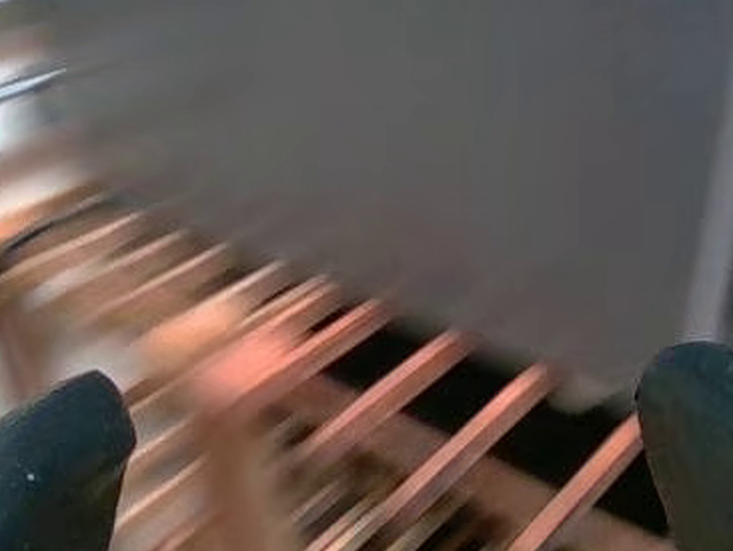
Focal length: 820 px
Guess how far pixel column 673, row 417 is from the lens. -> Pixel column 673, row 417 sits about 9 centimetres away.
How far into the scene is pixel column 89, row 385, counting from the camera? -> Pixel column 89, row 385 sits about 9 centimetres away.
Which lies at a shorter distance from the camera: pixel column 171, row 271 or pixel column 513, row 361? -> Pixel column 513, row 361, I think.
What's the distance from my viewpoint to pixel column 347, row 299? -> Maybe 44 centimetres.
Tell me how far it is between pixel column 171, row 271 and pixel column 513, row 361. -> About 23 centimetres.
